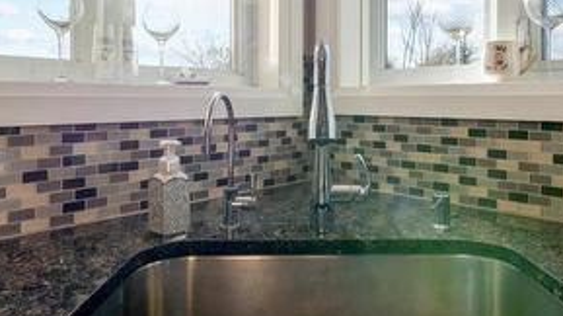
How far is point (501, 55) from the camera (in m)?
1.25
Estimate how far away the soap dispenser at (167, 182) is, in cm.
100.3
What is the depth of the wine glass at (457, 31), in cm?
145.3
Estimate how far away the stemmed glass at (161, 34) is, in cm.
136.2
